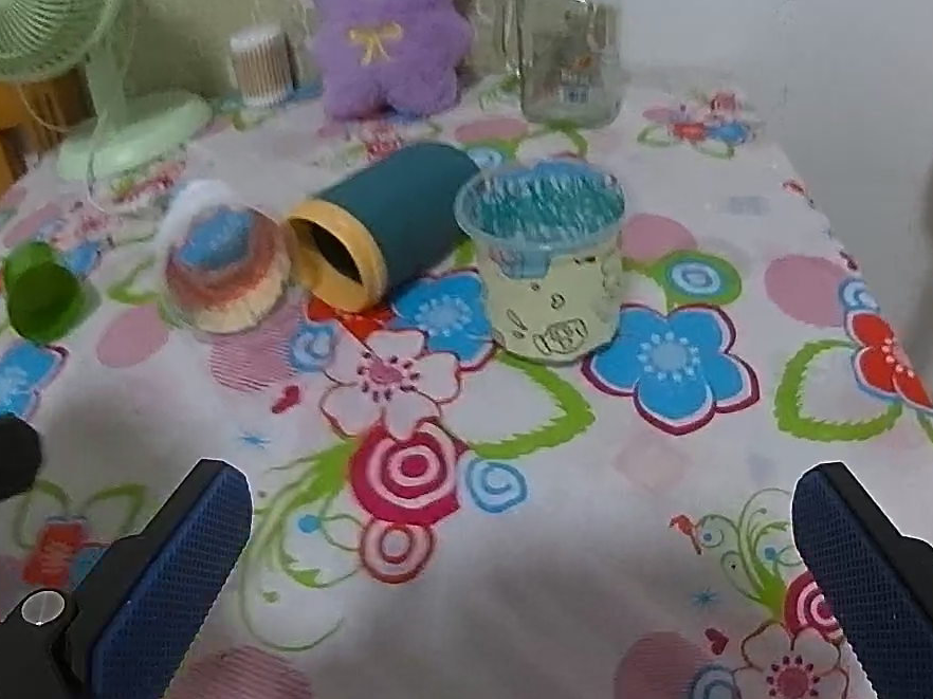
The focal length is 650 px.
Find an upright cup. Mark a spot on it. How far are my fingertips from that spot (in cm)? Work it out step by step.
Where the fingertips would meet: at (526, 460), depth ≈ 12.9 cm
Upright cup: at (550, 267), depth ≈ 25.9 cm
Ahead = object depth - fingertip depth = 25.9 - 12.9 = 13.0 cm
Right of the fingertips ≈ 1.0 cm
Down from the fingertips ≈ -4.2 cm
Straight-line distance = sqrt(ahead^2 + right^2 + down^2) = sqrt(13.0^2 + 1.0^2 + (-4.2)^2) = 13.7 cm
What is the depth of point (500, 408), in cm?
27.8
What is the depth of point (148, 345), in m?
0.317
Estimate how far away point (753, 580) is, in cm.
20.4
